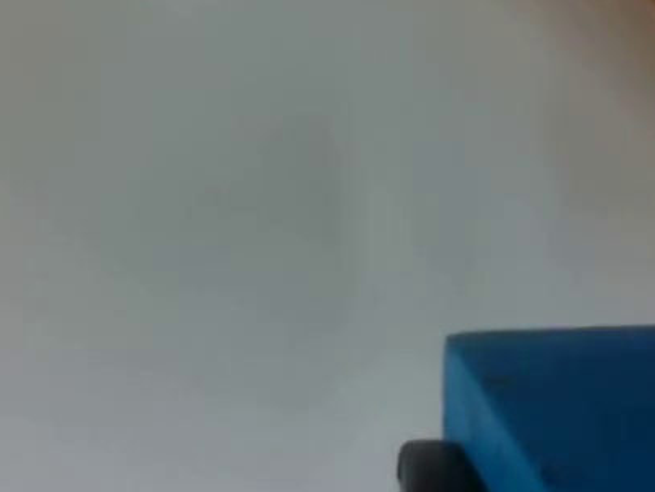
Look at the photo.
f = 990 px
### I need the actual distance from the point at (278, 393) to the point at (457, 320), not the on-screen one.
The distance of the point at (278, 393) from the point at (457, 320) is about 0.052 metres.

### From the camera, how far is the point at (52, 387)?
Seen from the camera, the point at (52, 387) lies at a depth of 0.257 metres.

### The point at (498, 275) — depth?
The estimated depth of the point at (498, 275) from the camera is 0.270 metres.

